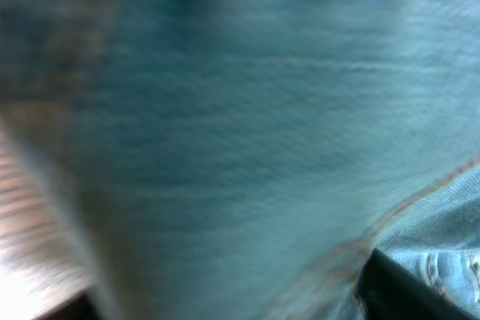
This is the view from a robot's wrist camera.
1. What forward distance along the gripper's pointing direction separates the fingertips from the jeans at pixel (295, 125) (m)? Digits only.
0.030
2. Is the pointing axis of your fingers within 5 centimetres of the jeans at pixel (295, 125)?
yes
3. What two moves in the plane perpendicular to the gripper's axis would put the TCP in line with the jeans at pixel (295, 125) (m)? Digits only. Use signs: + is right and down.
(0.012, -0.034)
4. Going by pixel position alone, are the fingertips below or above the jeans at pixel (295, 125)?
below
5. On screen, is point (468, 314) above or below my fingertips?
below
